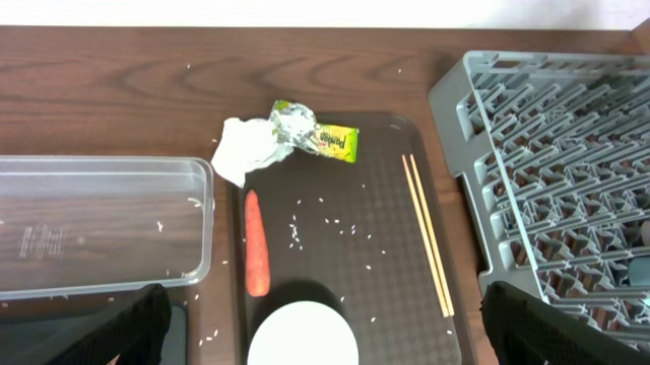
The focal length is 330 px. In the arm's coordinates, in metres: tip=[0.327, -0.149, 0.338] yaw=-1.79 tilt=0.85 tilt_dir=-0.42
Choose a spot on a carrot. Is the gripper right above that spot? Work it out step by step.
Carrot: pixel (258, 272)
Spot straight below the gripper: (263, 308)
Offset right in the image ≈ -0.010 m
Offset up in the image ≈ 0.040 m
Image right, in the arm's axes = (cos(yaw), sin(yaw)) = (cos(-1.79), sin(-1.79)) = (-0.217, -0.976)
Image up, in the arm's axes = (-sin(yaw), cos(yaw)) = (0.976, -0.217)
Move = offset right * image right + offset up * image up = -0.010 * (-0.217, -0.976) + 0.040 * (0.976, -0.217) = (0.041, 0.001) m
Goal = tip + move = (0.327, -0.149) + (0.041, 0.001) = (0.368, -0.148) m
Distance to move = sqrt(0.041^2 + 0.001^2) = 0.041 m
Lined up (within 0.02 m)? 0.041 >= 0.02, so no
